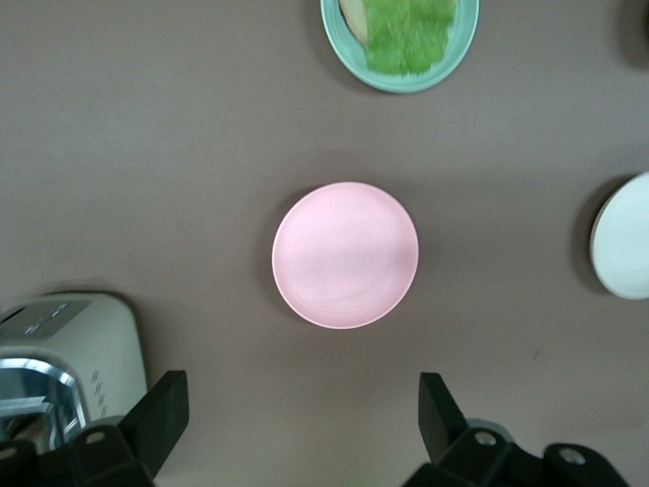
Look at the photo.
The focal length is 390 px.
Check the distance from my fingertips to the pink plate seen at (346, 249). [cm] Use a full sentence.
The distance from the fingertips to the pink plate seen at (346, 249) is 38.1 centimeters.
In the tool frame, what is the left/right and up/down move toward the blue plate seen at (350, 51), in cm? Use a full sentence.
Aligning the claw with the blue plate seen at (350, 51) in the gripper's frame takes 3.7 centimeters right and 27.2 centimeters up.
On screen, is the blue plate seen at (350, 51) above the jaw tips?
Yes.
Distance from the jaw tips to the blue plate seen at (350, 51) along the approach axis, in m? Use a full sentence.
The along-axis distance from the fingertips to the blue plate seen at (350, 51) works out to 0.336 meters.
